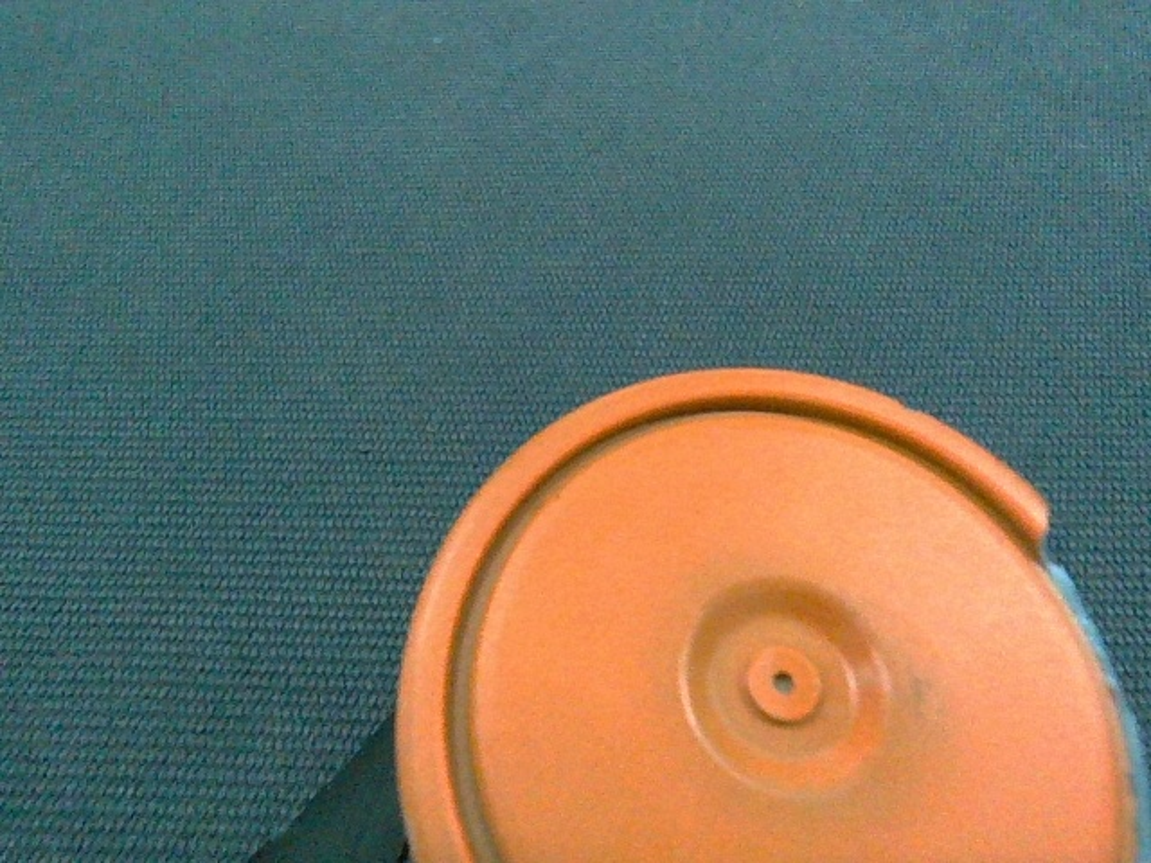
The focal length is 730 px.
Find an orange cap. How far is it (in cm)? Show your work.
Pixel: (772, 649)
Opposite edges: (414, 616), (1072, 616)
Size in the image = 1072 - 414 = 658 px
Real size: about 5.7 cm
Distance from the camera = focal length * real size / size in the image = 730 * 5.7 / 658 = 6.3 cm
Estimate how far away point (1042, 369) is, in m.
0.151
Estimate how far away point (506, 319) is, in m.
0.167
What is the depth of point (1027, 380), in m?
0.150
